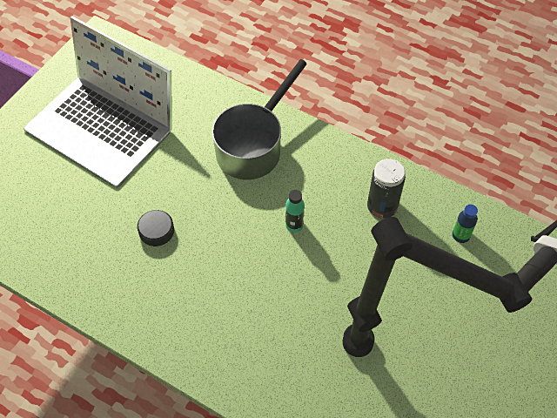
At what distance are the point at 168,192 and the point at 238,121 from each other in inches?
10.37

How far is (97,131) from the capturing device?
2015mm

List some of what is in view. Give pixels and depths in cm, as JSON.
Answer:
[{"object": "bottle", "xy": [294, 212], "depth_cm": 179.1}, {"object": "jar", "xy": [385, 188], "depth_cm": 177.7}]

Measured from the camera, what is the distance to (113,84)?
2.03 metres

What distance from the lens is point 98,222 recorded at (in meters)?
1.88

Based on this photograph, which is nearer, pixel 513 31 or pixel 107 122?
pixel 107 122

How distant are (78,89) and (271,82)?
129.1 centimetres

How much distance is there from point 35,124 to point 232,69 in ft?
4.57

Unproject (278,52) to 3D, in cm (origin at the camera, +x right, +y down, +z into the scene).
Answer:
(-0.2, -67.1, 334.7)

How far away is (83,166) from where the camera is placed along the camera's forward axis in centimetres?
196.0

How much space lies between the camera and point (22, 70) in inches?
103.68

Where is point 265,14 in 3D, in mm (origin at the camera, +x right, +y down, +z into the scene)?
(-56, -866, 3470)

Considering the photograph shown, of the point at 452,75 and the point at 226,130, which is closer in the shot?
the point at 226,130

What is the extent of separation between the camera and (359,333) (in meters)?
1.62

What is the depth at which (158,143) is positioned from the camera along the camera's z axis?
78.66 inches

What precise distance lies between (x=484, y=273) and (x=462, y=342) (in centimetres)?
35.3

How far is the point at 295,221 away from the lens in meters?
1.83

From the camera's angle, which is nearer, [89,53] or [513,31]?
[89,53]
